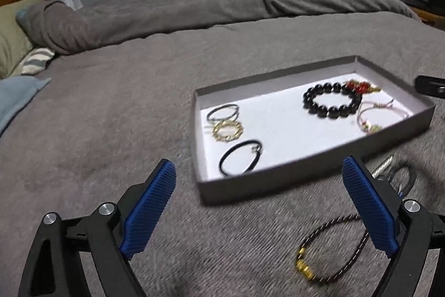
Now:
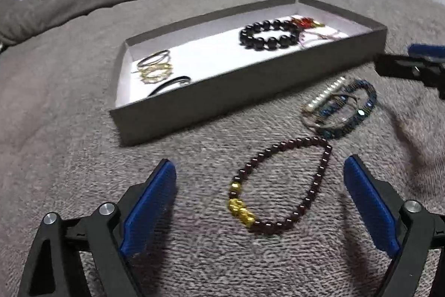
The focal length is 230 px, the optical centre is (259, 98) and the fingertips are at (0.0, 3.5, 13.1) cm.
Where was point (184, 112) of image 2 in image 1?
[262, 186]
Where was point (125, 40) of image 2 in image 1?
[195, 91]
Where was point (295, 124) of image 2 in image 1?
[348, 201]
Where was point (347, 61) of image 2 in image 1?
[397, 139]
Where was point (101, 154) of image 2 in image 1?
[186, 211]
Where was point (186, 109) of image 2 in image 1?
[264, 185]
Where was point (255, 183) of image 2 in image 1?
[315, 249]
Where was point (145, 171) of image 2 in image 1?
[227, 232]
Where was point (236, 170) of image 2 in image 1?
[302, 238]
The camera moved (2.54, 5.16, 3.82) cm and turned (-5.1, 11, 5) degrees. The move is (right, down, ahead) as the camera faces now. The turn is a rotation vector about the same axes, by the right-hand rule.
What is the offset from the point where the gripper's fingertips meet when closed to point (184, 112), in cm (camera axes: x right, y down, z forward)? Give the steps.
Match in image 1: (262, 186)
Lens distortion: too large to triangulate
Depth ≈ 16.2 cm
Right of the camera ≈ -5.6 cm
Down from the camera ≈ 1.0 cm
Offset = (right, down, depth) - fingertips = (-5.6, 1.0, 16.2) - (0.0, 3.5, 13.1) = (-5.6, -2.5, 3.1) cm
Would closing now pinch that exact spot? no
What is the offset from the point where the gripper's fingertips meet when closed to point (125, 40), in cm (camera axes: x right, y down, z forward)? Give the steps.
Match in image 1: (195, 91)
Lens distortion: too large to triangulate
Depth ≈ 27.4 cm
Right of the camera ≈ -18.7 cm
Down from the camera ≈ -8.1 cm
Offset = (right, down, depth) - fingertips = (-18.7, -8.1, 27.4) - (0.0, 3.5, 13.1) = (-18.7, -11.6, 14.3) cm
Would closing now pinch that exact spot? no
